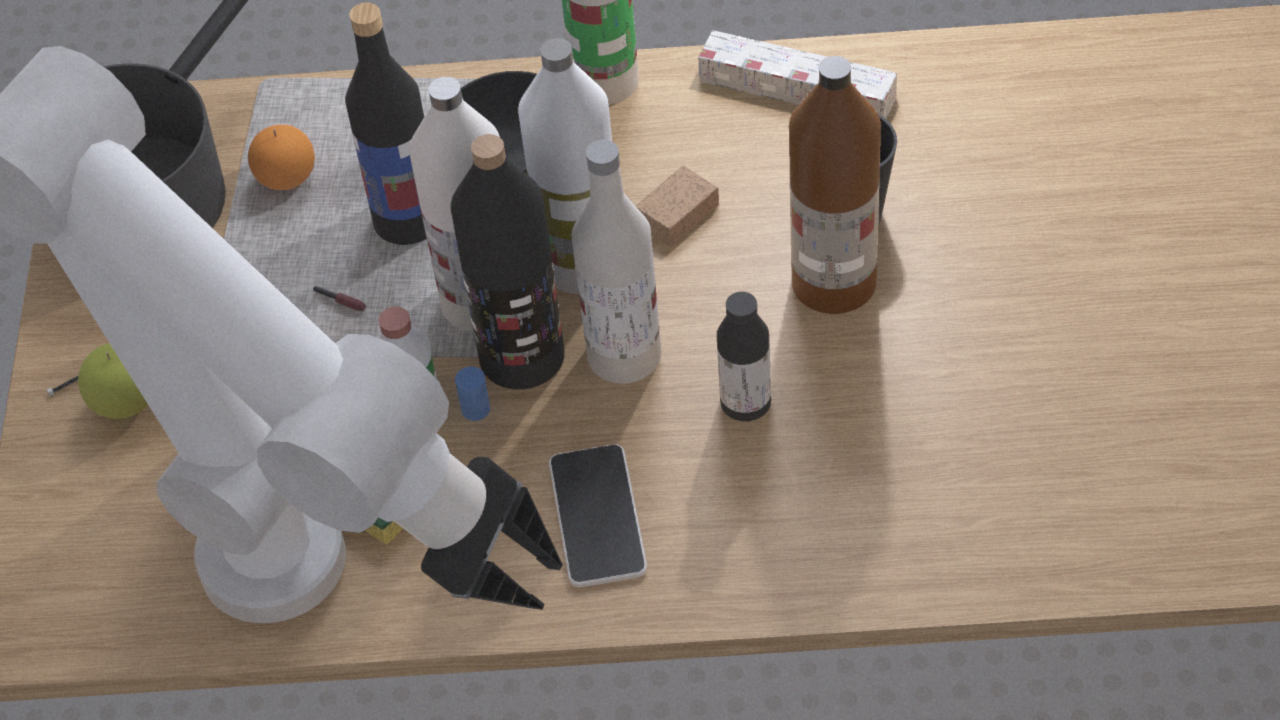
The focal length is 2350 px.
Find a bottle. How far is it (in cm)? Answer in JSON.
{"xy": [615, 275], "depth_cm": 224.2}
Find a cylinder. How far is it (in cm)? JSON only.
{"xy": [472, 393], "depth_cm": 232.2}
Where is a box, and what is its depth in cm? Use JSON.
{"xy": [783, 71], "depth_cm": 257.7}
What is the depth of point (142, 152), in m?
2.610
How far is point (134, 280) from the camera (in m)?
1.839
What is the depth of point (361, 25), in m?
2.284
